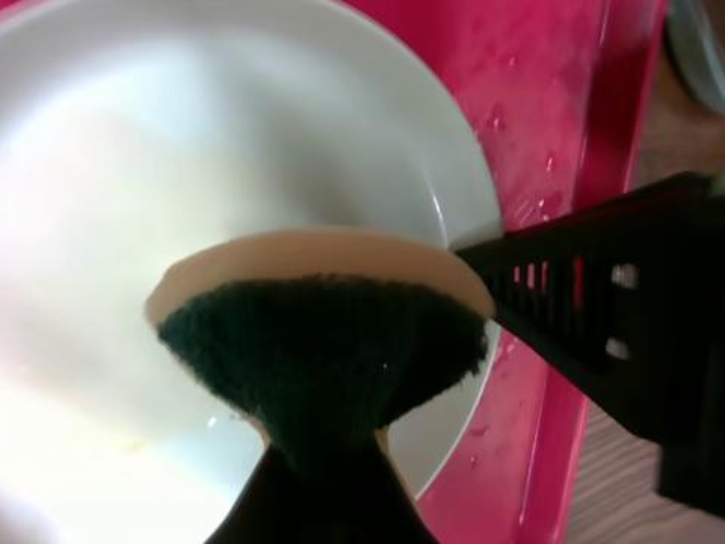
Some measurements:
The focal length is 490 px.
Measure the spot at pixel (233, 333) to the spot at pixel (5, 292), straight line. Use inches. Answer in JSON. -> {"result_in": 3.3}
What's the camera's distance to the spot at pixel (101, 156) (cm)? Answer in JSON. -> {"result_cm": 12.3}
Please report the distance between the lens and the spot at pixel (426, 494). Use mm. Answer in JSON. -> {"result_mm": 216}
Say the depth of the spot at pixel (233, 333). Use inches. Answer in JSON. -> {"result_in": 3.0}
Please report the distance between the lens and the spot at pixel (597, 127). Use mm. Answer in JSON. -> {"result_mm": 209}
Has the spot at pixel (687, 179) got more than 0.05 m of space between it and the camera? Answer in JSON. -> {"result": true}
